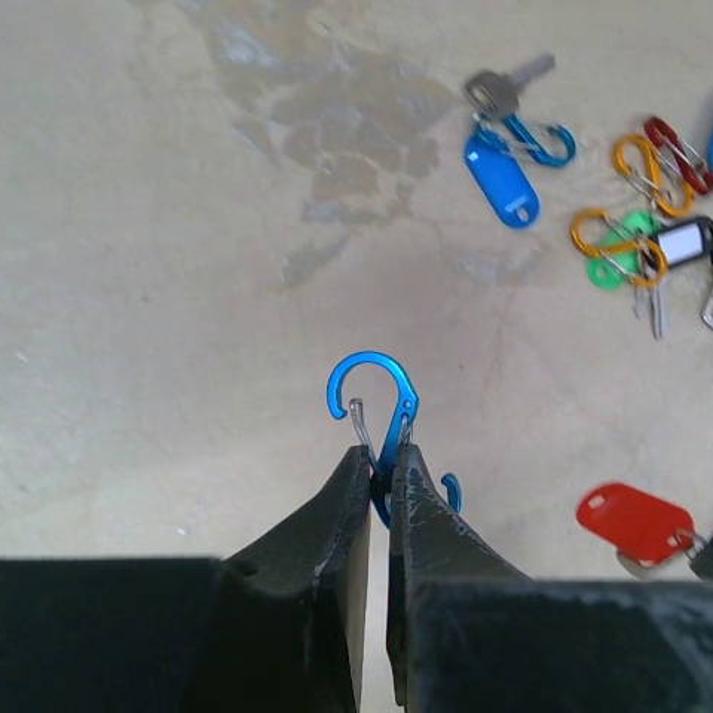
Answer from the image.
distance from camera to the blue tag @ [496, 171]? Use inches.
10.4in
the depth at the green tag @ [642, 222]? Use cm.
28.6cm
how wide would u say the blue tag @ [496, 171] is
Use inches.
0.9in
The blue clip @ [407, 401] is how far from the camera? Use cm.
14.9cm
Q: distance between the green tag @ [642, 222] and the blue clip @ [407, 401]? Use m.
0.195m
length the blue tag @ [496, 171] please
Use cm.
4.7cm
